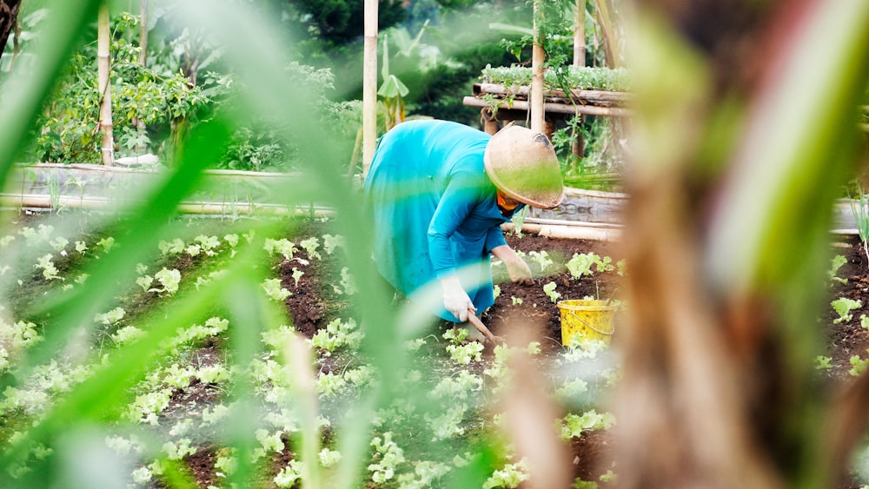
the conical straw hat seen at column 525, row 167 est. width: 1.1 ft.
